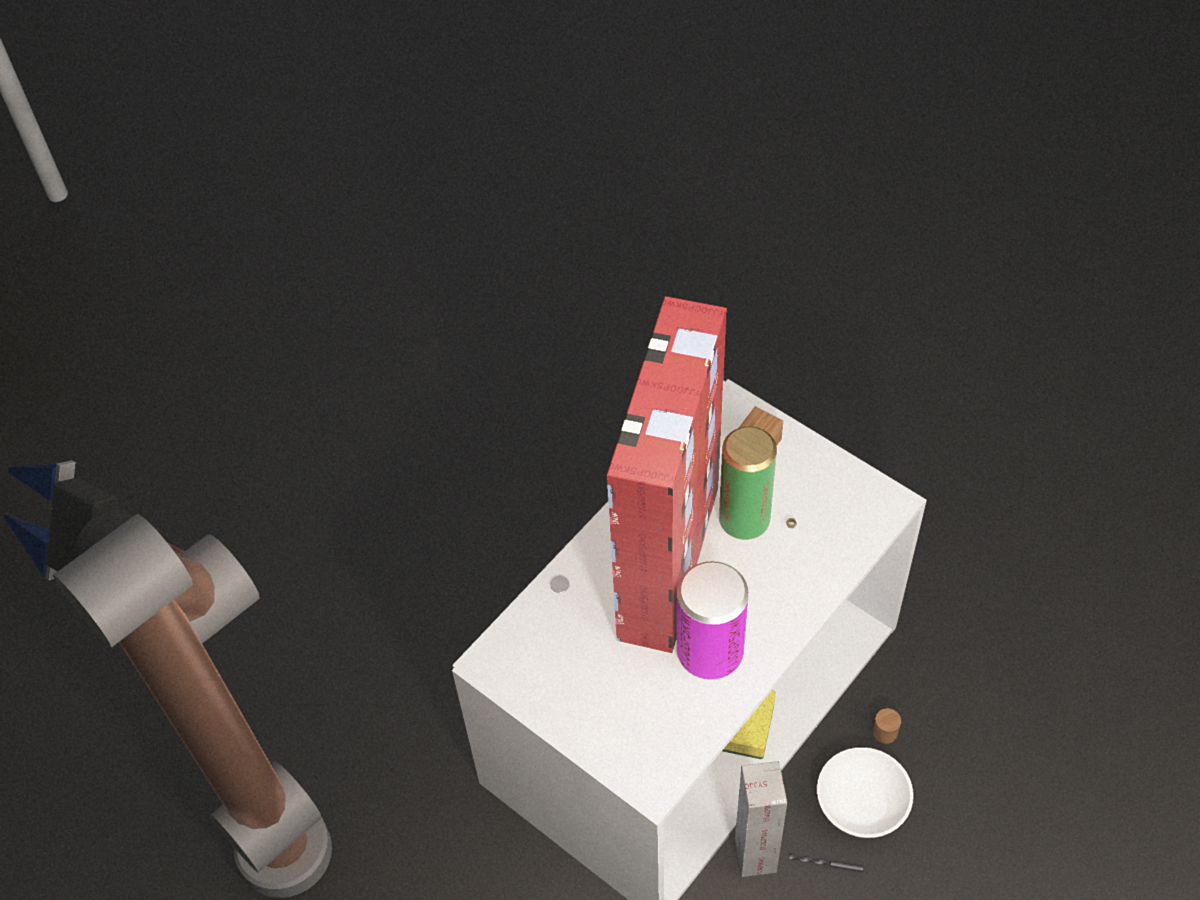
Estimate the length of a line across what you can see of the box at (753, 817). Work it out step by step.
Physical span ≈ 4.6 cm
Edge pixels: (737, 816), (783, 821)
Span in pixels = sqrt((783 - 737)^2 + (821 - 816)^2) = 46 px
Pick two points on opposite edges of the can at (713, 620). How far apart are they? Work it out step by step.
Physical span ≈ 6.3 cm
Edge pixels: (677, 619), (746, 621)
Span in pixels = sqrt((746 - 677)^2 + (621 - 619)^2) = 69 px
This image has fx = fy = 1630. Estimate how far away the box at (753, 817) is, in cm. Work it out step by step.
Distance = focal length * physical span / span in pixels = 1630 * 4.6 / 46 = 163.0 cm
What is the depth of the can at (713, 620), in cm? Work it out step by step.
Distance = focal length * physical span / span in pixels = 1630 * 6.3 / 69 = 148.8 cm
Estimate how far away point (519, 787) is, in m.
1.727
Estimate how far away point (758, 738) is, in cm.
180.1
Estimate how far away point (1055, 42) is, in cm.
247.1
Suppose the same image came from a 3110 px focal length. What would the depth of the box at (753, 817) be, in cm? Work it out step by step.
Distance = focal length * physical span / span in pixels = 3110 * 4.6 / 46 = 311.0 cm
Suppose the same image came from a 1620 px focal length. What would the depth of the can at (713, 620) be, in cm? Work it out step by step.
Distance = focal length * physical span / span in pixels = 1620 * 6.3 / 69 = 147.9 cm
